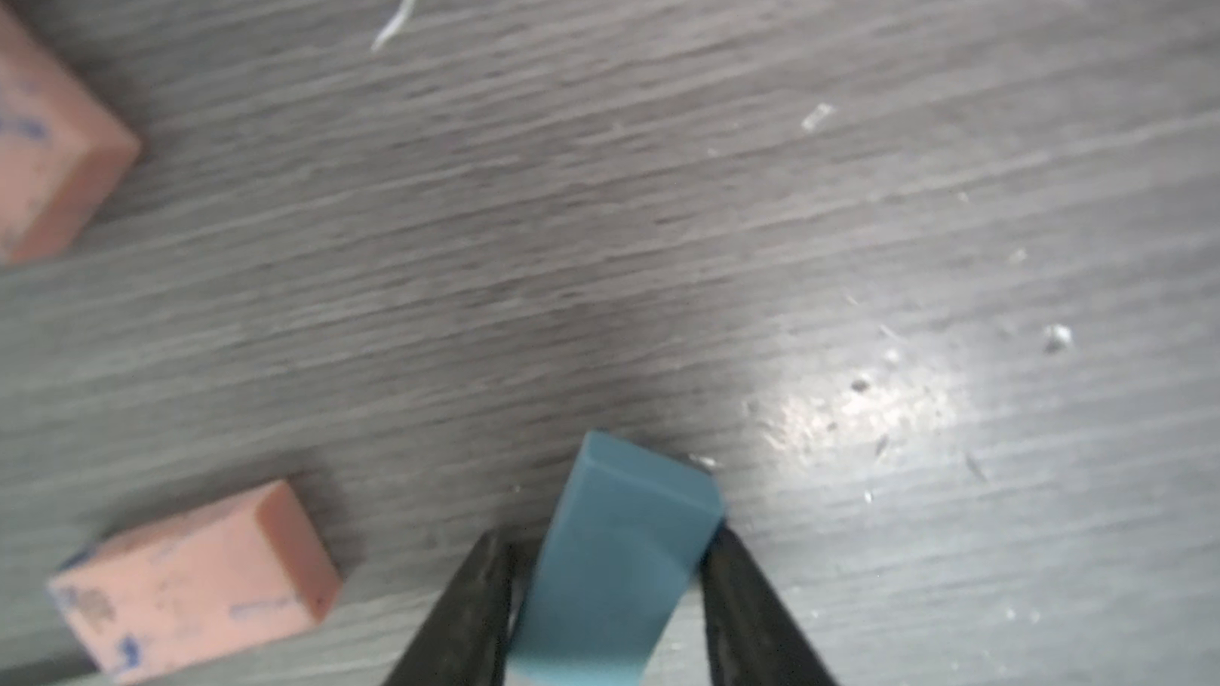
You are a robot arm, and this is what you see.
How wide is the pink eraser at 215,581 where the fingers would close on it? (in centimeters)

2.5 centimeters

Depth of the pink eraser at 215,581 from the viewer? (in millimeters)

87 millimeters

